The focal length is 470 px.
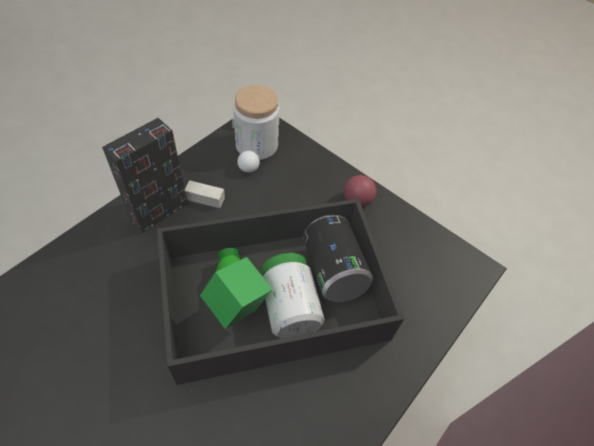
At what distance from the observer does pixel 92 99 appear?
74.45 inches

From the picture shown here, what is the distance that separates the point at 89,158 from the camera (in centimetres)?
171.4

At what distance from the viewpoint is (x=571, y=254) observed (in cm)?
160.2

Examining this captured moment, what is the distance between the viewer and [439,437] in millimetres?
1239

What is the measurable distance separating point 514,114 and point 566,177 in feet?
1.184

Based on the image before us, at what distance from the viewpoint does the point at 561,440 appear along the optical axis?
524mm

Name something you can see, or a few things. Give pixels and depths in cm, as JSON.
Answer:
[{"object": "cube", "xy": [235, 292], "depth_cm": 57.8}, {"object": "ball", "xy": [248, 162], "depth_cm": 80.7}, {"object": "can", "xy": [337, 259], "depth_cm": 64.5}, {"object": "block", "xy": [204, 194], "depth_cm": 77.2}]

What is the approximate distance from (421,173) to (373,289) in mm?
1168

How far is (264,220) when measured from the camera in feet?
2.298

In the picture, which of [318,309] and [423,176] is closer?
[318,309]

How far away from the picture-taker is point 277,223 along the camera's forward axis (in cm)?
71.4

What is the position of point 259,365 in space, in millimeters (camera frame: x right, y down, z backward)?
(-50, 190, -631)

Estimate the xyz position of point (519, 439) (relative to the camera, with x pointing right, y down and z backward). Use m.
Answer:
(0.308, 0.300, -0.654)

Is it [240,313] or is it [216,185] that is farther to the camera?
[216,185]

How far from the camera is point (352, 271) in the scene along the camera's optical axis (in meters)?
0.633

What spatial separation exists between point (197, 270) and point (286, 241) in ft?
0.480

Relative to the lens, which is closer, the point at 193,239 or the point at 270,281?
the point at 270,281

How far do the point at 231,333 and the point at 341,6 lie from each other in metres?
2.163
